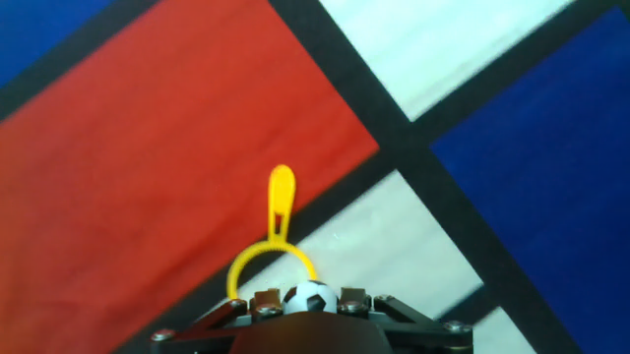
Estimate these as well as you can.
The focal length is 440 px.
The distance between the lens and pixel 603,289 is 29.9 cm.
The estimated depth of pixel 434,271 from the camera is 29.8 cm.
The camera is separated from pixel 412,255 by 29.8 cm.
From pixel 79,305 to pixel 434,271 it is 23.7 cm.
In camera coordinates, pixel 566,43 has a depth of 29.5 cm.
